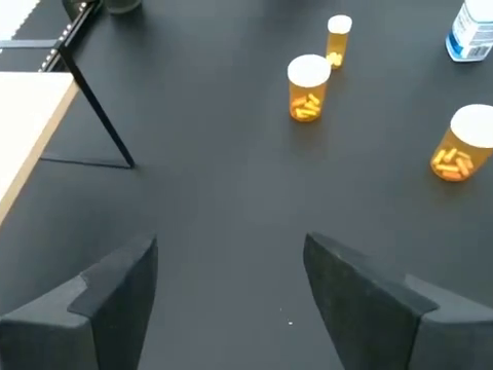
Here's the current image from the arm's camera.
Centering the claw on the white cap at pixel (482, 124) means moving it 24.0 centimetres to the right and 0.9 centimetres up.
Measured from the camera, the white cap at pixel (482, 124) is 29.3 centimetres away.
